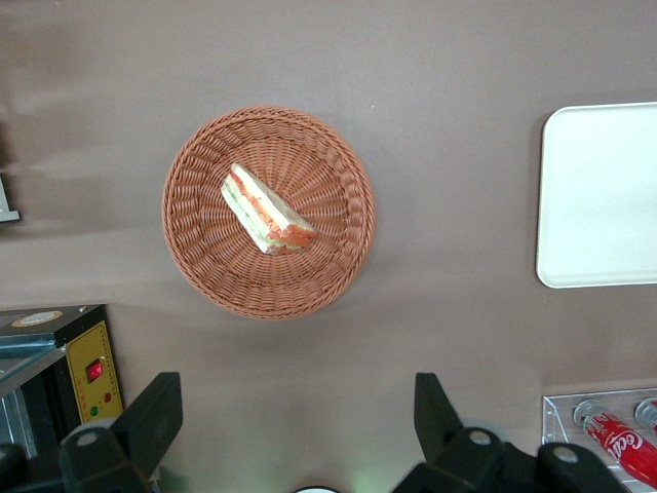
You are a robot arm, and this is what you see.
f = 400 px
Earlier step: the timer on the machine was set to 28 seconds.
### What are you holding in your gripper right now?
Nothing

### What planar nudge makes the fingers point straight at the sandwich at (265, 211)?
Left 0.067 m and up 0.047 m

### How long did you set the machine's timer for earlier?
28 seconds

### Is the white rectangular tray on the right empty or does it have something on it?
The white tray is empty.

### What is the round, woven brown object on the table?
A wicker basket

